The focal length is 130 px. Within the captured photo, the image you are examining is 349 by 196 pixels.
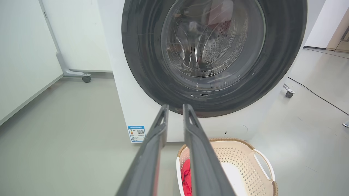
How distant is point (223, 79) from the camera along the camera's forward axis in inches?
18.43

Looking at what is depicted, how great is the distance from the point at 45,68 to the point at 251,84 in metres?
1.09

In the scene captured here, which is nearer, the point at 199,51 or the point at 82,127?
the point at 199,51

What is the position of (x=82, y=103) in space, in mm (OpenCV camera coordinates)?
(-607, -7, 859)

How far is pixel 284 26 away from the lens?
1.100 feet

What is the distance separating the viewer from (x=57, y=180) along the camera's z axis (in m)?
0.48

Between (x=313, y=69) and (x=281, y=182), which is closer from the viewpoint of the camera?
(x=281, y=182)

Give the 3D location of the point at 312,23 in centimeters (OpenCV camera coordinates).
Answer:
(38.8, -22.6, 34.7)

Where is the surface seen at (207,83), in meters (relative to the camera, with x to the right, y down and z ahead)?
(0.114, -0.074, 0.469)

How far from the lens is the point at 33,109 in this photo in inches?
30.15

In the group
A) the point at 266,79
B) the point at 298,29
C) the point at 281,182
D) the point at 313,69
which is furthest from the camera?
the point at 313,69

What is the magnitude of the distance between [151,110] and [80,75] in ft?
2.81

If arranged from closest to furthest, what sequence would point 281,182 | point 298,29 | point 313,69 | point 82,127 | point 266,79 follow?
1. point 298,29
2. point 266,79
3. point 281,182
4. point 82,127
5. point 313,69

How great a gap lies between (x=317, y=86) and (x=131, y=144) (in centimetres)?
198.4

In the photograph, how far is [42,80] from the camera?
73.3 centimetres

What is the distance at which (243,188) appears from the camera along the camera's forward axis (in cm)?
49.9

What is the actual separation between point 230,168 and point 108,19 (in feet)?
2.23

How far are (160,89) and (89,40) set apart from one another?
30.22 inches

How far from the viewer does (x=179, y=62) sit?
43.8 cm

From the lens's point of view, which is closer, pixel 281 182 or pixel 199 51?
pixel 199 51

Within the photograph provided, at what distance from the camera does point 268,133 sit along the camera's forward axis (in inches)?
30.81

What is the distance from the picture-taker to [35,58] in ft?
2.19

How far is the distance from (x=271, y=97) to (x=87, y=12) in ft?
3.49
